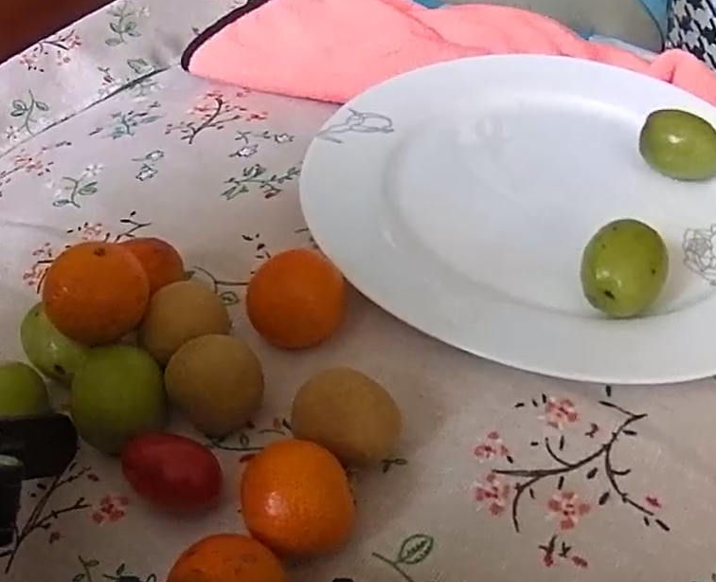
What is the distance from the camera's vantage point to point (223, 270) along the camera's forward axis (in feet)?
0.842

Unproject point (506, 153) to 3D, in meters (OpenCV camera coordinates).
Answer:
(0.063, -0.059, 0.290)

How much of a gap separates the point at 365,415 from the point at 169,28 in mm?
361

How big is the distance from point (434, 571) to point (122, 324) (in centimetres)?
11.4

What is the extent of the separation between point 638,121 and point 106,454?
0.862 feet

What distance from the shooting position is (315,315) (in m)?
0.214

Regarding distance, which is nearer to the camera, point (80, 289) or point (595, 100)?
point (80, 289)

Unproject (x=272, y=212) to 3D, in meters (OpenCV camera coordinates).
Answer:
(-0.033, -0.031, 0.279)

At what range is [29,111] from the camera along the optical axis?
1.276 ft

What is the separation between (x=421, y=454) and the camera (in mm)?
190

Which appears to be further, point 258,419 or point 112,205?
point 112,205

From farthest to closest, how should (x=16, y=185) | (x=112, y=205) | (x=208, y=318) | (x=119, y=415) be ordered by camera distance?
1. (x=16, y=185)
2. (x=112, y=205)
3. (x=208, y=318)
4. (x=119, y=415)

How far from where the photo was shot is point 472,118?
309mm

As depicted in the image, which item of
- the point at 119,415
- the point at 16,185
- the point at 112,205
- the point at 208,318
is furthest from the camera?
the point at 16,185

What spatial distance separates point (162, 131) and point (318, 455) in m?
0.236

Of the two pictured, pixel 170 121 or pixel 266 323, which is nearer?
pixel 266 323

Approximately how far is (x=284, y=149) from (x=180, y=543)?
0.641ft

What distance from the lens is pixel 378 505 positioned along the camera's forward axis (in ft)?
0.591

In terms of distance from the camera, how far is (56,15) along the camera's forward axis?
1.362ft

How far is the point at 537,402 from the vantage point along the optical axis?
0.649 ft

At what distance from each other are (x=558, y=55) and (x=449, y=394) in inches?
8.27

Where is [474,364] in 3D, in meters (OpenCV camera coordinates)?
(0.035, 0.021, 0.210)

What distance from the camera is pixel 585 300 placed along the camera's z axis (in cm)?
22.3
